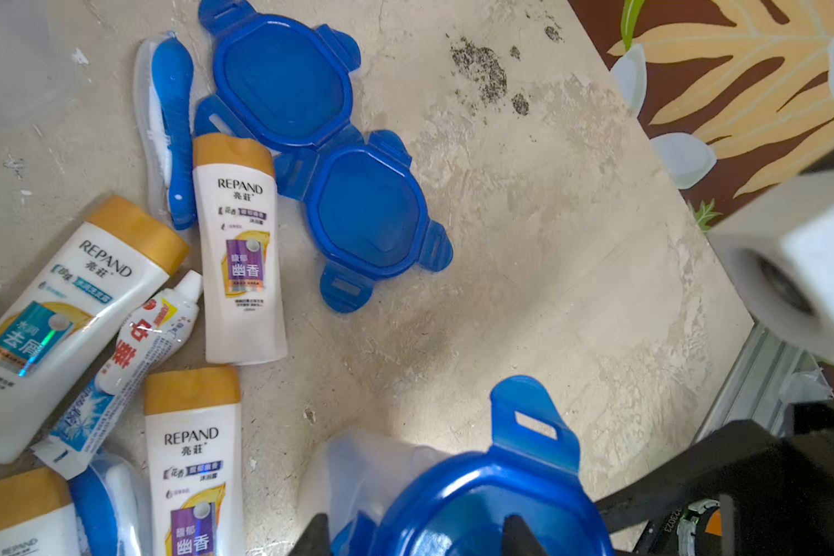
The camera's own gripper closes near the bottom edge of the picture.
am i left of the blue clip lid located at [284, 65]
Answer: No.
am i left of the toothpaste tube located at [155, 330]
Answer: No.
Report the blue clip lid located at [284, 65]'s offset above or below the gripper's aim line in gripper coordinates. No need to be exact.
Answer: Up: 12 cm.
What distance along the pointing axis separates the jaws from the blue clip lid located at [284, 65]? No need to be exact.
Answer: 23 cm.
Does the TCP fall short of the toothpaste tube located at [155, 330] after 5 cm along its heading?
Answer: Yes.
